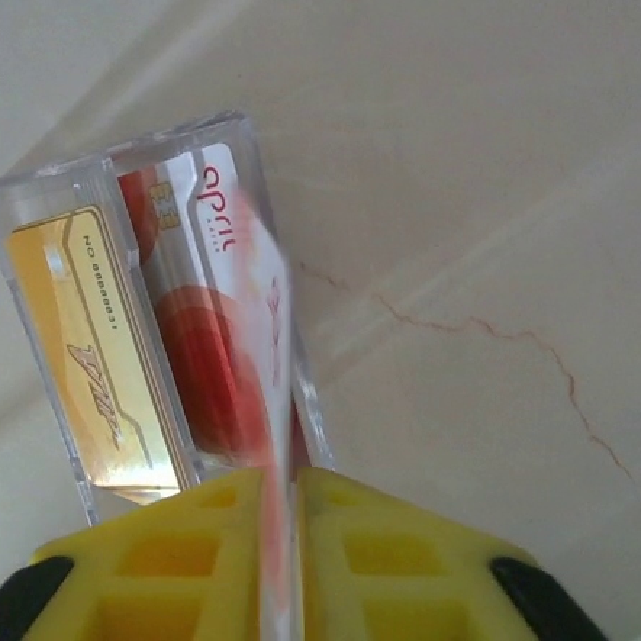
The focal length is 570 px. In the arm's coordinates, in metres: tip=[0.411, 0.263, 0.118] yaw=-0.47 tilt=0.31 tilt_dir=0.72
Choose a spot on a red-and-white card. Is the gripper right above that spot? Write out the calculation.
Red-and-white card: at (212, 308)
Where the gripper would land: (259, 394)
Error right in the image ≈ -0.011 m
Error up in the image ≈ 0.021 m
Image right, in the arm's axes = (cos(yaw), sin(yaw)) = (cos(-0.47), sin(-0.47)) = (0.892, -0.453)
Image up, in the arm's axes = (-sin(yaw), cos(yaw)) = (0.453, 0.892)
Move = error right × image right + error up × image up = -0.011 × (0.892, -0.453) + 0.021 × (0.453, 0.892) = (0.000, 0.024) m
New position = tip + move = (0.411, 0.263) + (0.000, 0.024) = (0.411, 0.287) m
Length of the move = √(0.000² + 0.024²) = 0.024 m
Lined up (within 0.02 m)? 0.024 ≥ 0.02, so no
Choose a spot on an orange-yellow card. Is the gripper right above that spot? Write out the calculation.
Orange-yellow card: at (96, 366)
Where the gripper would land: (259, 394)
Error right in the image ≈ -0.043 m
Error up in the image ≈ 0.002 m
Image right, in the arm's axes = (cos(yaw), sin(yaw)) = (cos(-0.47), sin(-0.47)) = (0.892, -0.453)
Image up, in the arm's axes = (-sin(yaw), cos(yaw)) = (0.453, 0.892)
Move = error right × image right + error up × image up = -0.043 × (0.892, -0.453) + 0.002 × (0.453, 0.892) = (-0.037, 0.021) m
New position = tip + move = (0.411, 0.263) + (-0.037, 0.021) = (0.374, 0.284) m
Length of the move = √((-0.037)² + 0.021²) = 0.043 m
Lined up (within 0.02 m)? 0.043 ≥ 0.02, so no
